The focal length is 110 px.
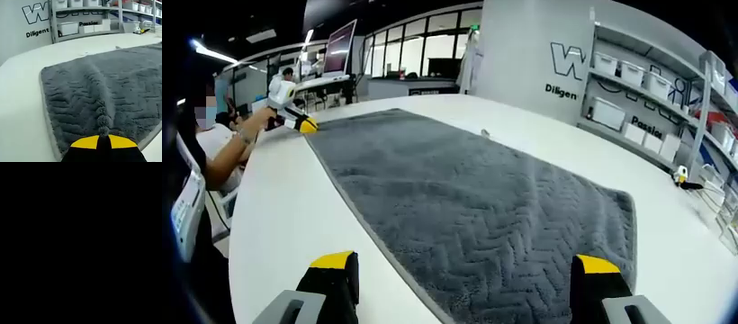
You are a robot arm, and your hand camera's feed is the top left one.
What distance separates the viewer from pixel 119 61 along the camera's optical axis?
1.055 ft

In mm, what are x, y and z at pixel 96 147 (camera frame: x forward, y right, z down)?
(79, 10, 53)

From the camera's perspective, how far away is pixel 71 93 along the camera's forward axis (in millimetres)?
205

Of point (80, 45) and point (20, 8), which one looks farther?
point (20, 8)

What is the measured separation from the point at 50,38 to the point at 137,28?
76.77 inches

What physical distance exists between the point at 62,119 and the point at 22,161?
3.34 inches

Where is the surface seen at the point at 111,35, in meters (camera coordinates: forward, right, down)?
(1.043, 0.288, -0.459)

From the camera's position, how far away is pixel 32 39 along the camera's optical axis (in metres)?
2.313

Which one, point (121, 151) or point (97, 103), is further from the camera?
point (97, 103)

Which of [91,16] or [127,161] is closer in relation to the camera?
[127,161]

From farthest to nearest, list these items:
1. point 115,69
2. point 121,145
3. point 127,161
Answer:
1. point 115,69
2. point 121,145
3. point 127,161

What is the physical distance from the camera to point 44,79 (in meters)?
0.283

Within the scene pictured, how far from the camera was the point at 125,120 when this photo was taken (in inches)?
5.23

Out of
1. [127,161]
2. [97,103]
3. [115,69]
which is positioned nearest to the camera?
[127,161]

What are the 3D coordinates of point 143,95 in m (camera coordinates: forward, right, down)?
(0.168, 0.105, 0.025)

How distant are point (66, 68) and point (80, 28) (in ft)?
7.328

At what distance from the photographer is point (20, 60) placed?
24.75 inches

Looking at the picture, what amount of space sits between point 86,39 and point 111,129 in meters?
0.868

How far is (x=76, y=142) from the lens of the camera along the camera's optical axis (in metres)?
0.092

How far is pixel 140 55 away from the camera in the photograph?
0.353 meters

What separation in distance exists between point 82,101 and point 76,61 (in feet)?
0.720

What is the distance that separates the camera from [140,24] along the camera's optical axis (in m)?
2.637

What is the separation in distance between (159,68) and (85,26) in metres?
2.193
